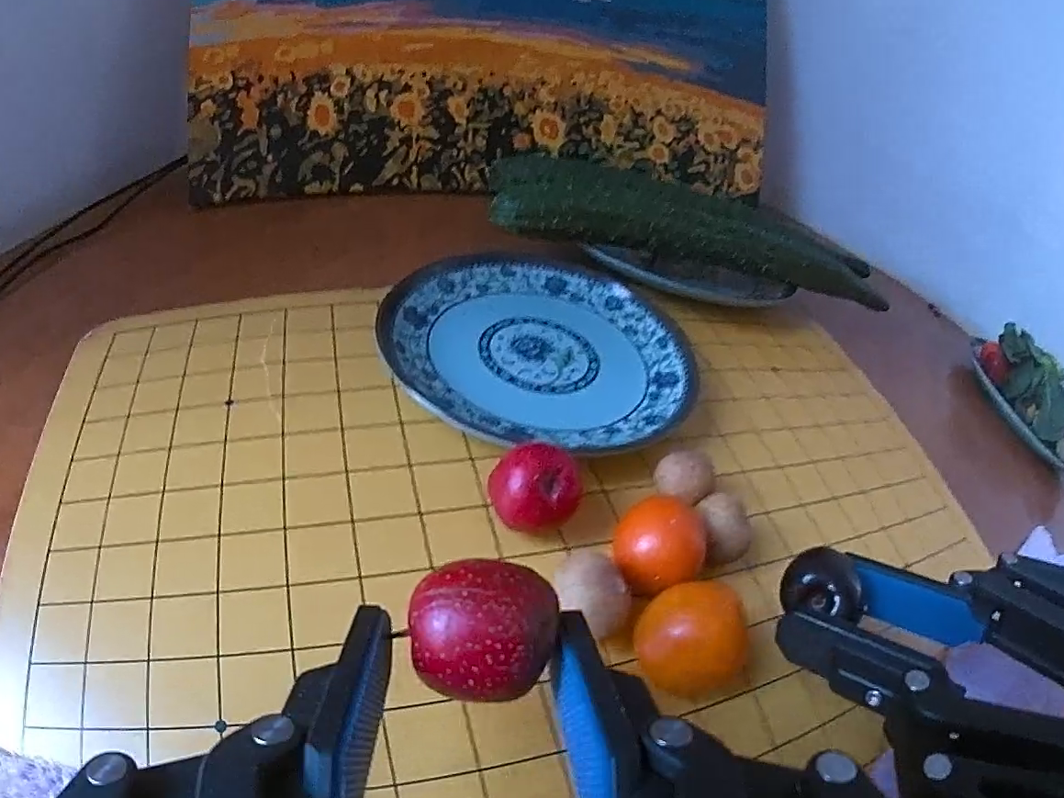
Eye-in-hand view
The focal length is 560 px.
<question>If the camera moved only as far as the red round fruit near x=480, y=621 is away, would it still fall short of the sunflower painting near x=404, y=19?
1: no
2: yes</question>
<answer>2</answer>
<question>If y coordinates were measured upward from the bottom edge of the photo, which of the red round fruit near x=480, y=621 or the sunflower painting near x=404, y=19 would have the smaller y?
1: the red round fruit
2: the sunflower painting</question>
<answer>1</answer>
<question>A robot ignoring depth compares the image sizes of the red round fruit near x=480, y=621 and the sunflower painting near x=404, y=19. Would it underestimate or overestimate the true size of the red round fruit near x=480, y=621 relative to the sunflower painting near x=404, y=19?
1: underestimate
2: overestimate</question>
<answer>2</answer>
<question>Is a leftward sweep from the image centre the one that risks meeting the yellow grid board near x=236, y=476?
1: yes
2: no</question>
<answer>1</answer>
